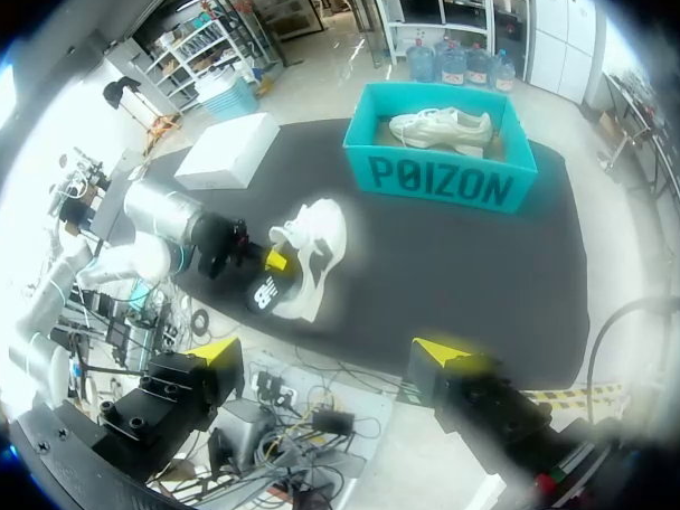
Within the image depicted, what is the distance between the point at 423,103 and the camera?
53.4 cm

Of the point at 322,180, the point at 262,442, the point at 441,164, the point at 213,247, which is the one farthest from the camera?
the point at 262,442

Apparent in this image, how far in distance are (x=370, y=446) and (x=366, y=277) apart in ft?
3.114

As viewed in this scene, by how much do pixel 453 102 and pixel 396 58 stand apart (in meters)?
2.610

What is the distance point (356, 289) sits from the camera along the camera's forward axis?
0.496 meters

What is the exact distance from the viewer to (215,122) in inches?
106.50

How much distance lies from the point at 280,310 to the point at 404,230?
0.313 m

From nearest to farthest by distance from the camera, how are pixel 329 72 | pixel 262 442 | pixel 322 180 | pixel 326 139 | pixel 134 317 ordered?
pixel 322 180
pixel 326 139
pixel 262 442
pixel 134 317
pixel 329 72

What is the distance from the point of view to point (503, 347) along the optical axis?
1.194 ft

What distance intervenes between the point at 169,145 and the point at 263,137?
155.62 inches

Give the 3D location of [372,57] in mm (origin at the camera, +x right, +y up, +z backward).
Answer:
(424, 2336, -2054)

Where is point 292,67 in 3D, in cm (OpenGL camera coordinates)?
(-70.0, 293.3, -277.9)

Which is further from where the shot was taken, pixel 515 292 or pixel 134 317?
pixel 134 317

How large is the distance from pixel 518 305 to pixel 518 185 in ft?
0.807

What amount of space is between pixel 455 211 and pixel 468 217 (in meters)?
0.032

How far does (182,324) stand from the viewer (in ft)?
5.015

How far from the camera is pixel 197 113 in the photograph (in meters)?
3.226

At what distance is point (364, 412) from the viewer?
0.942 meters

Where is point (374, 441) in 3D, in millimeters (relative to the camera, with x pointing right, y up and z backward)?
(176, -892, -867)

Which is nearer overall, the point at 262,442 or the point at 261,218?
the point at 261,218

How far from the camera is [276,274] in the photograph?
43.2 cm

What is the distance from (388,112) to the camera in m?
0.610

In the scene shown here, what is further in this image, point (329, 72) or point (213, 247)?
point (329, 72)
